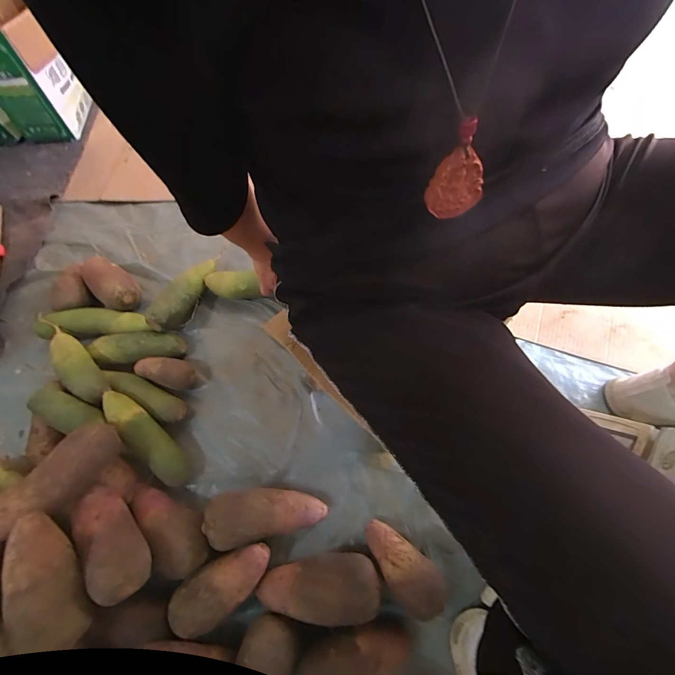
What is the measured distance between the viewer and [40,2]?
0.526 feet

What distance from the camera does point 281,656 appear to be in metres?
0.410

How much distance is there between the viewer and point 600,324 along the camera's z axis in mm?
646

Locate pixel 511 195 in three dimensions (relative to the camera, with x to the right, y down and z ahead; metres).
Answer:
(0.119, -0.097, 0.229)

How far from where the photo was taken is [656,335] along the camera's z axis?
60.5cm

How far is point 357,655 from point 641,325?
2.363ft

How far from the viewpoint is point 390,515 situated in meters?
0.527

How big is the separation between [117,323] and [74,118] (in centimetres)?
78.7

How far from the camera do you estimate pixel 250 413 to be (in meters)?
0.614

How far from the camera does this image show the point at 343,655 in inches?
16.71

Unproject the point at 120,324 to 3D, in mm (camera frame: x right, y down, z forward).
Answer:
(-423, -25, 654)

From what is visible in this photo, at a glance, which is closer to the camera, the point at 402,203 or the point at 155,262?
the point at 402,203

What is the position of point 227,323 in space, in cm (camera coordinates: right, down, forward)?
(-23.1, -3.0, 70.4)

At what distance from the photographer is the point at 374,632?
436 millimetres

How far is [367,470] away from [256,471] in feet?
0.605

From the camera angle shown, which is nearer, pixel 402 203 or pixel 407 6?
pixel 407 6

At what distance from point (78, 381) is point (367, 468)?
20.28 inches

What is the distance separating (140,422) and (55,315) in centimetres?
31.2

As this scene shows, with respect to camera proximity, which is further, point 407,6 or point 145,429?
point 145,429

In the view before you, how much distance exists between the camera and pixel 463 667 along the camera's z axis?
1.423 ft

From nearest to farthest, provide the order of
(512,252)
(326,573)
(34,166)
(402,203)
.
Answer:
(402,203)
(512,252)
(326,573)
(34,166)

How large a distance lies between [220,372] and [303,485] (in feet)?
0.872

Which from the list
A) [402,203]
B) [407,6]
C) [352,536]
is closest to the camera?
[407,6]
